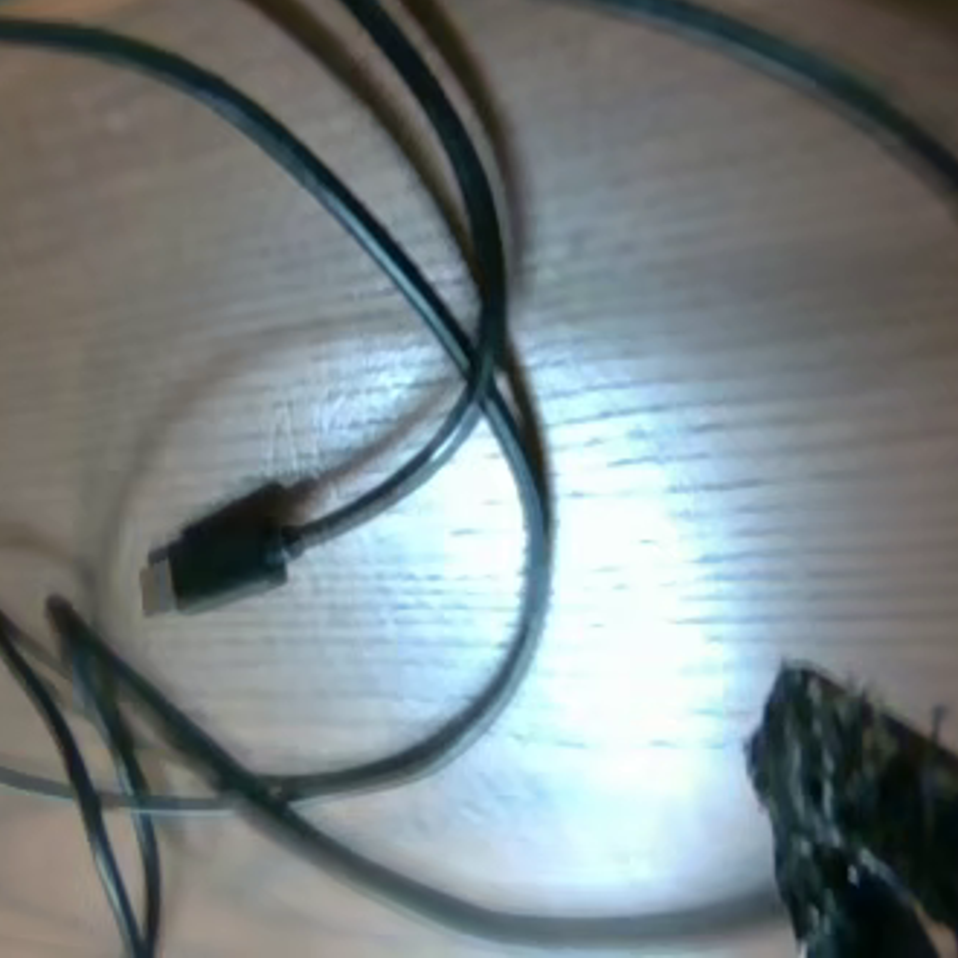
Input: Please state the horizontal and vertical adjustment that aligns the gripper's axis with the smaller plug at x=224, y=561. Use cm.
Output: left 2.5; down 3.4
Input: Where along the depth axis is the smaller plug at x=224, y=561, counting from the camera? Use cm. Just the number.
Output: 19.5
